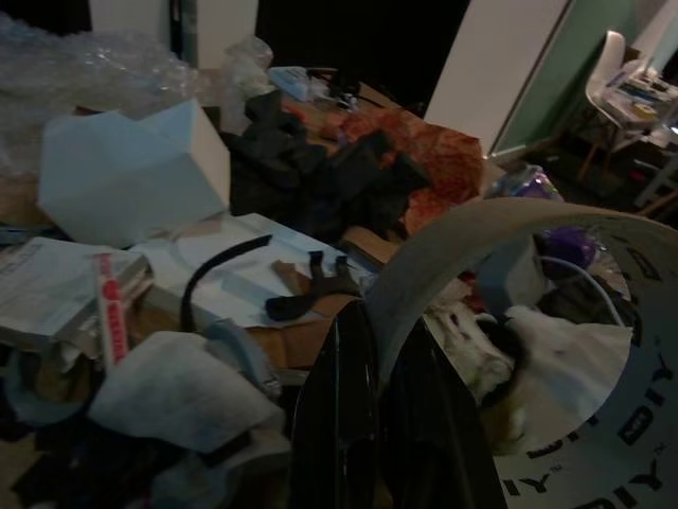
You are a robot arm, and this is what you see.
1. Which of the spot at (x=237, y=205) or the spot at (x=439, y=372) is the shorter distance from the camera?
The spot at (x=439, y=372).
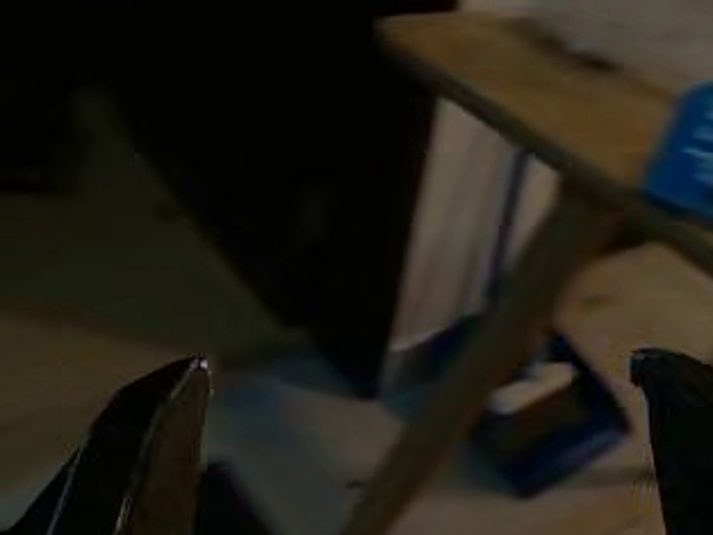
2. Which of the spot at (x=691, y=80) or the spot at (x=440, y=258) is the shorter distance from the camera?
The spot at (x=691, y=80).
